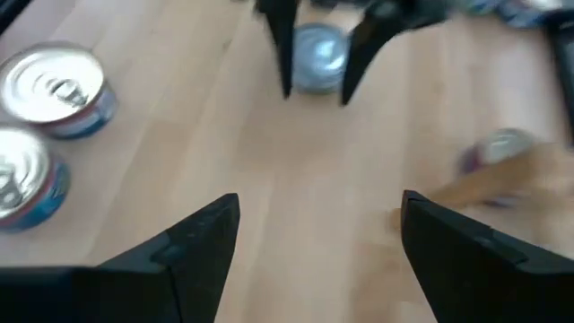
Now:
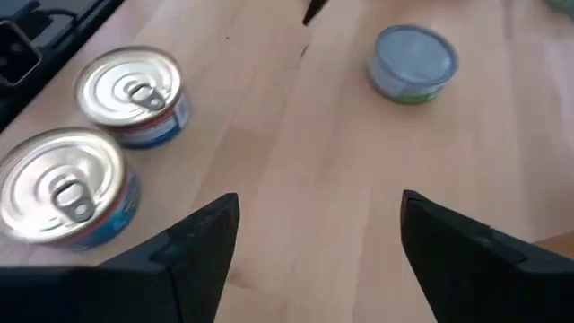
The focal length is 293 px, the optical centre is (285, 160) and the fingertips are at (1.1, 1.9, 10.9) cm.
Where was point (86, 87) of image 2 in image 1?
[6, 82]
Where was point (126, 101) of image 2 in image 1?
[49, 97]
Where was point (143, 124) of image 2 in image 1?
[67, 119]
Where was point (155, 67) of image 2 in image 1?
[77, 64]
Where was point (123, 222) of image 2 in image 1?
[53, 207]
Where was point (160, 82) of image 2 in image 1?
[83, 78]
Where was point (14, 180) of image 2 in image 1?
out of view
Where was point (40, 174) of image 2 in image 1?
out of view
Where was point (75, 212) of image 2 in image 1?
[4, 199]
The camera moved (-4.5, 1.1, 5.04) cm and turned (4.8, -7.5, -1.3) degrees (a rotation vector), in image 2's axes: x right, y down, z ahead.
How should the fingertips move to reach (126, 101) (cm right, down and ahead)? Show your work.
Match in image 1: (49, 97)
Lens distortion: small
Without the rotation = (49, 97) rotated by (-4.8, 7.5, 1.3) degrees = (110, 122)
Parallax in y = 122 − 101 = 21 px
Pixels from centre = 122 − 160 = -38 px
Depth = (focal length × move down − pixels from centre × move ahead) ÷ parallax = (293 × 1.1 − (-38) × 5.04) ÷ 21 = (322.3 − (-191.52)) ÷ 21 = 513.82 ÷ 21 = 24.5 cm
Right of the camera = (x − centre x) × depth ÷ focal length = (126 − 285) × 24.5 ÷ 293 = -13.3 cm
Down from the camera = (y − centre y) × depth ÷ focal length = (101 − 160) × 24.5 ÷ 293 = -4.9 cm
Offset = (right, down, depth) − fingertips = (-13.3, -4.9, 24.5) − (1.1, 1.9, 10.9) = (-14.4, -6.8, 13.6) cm
Between the fingers? no
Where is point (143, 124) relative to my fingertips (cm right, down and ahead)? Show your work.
Match in image 1: (67, 119)
Lens distortion: small, but the point shifts too little to triangulate reliably
Depth by eye ≈ 24.0 cm
Right of the camera = (x − centre x) × depth ÷ focal length = (143 − 285) × 24.0 ÷ 293 = -11.6 cm
Down from the camera = (y − centre y) × depth ÷ focal length = (124 − 160) × 24.0 ÷ 293 = -2.9 cm
Offset = (right, down, depth) − fingertips = (-11.6, -2.9, 24.0) − (1.1, 1.9, 10.9) = (-12.7, -4.8, 13.1) cm
Between the fingers? no
